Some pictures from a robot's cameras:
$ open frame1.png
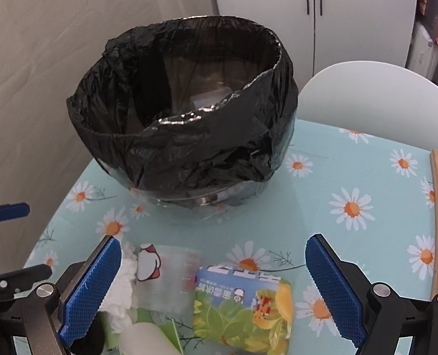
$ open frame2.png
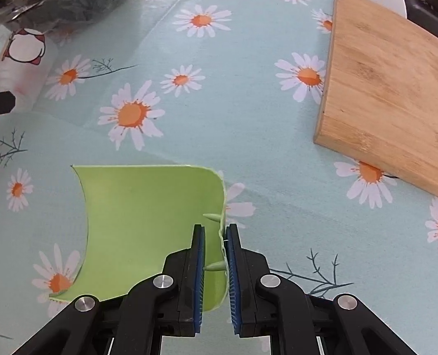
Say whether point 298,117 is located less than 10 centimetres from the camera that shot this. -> No.
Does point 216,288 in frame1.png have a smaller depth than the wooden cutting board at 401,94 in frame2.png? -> No.
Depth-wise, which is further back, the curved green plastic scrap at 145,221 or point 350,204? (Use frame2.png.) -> point 350,204
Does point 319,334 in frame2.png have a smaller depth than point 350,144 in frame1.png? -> Yes.
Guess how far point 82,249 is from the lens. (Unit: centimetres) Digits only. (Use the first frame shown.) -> 34.0
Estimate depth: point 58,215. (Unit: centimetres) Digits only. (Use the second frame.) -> 17.6
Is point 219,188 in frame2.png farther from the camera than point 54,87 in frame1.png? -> No.
